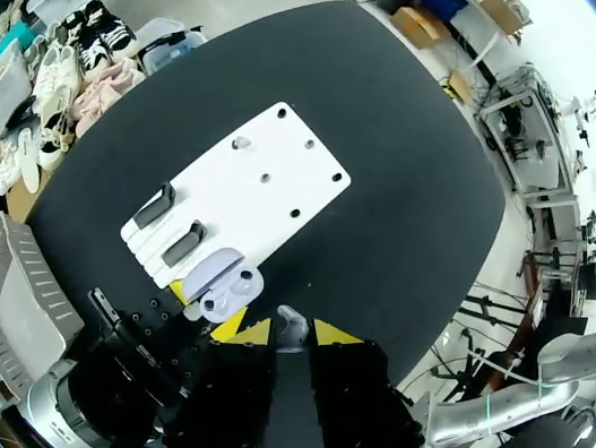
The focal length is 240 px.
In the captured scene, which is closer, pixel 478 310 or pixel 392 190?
pixel 392 190

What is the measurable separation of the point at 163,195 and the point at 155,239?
2.38 inches

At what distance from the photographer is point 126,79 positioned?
0.41 metres

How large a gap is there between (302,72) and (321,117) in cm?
9.1

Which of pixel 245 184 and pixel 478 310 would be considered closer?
pixel 245 184

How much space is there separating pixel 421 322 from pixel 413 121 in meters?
0.38

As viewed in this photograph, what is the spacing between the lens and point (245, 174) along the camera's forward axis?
30.2cm

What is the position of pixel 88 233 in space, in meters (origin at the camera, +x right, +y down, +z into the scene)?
(-0.305, 0.011, 0.250)

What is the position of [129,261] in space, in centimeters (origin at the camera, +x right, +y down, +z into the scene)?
(-23.0, 5.0, 26.5)

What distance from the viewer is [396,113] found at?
379 millimetres

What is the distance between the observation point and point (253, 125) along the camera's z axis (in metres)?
0.31

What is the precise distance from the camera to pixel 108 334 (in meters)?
0.12

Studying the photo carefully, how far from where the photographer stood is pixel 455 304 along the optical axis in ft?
1.31

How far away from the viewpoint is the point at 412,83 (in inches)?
15.73

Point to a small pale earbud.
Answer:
(290,324)

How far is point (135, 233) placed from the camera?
0.862 feet

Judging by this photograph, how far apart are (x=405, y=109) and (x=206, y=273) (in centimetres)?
44.0

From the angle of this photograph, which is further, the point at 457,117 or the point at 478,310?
the point at 478,310
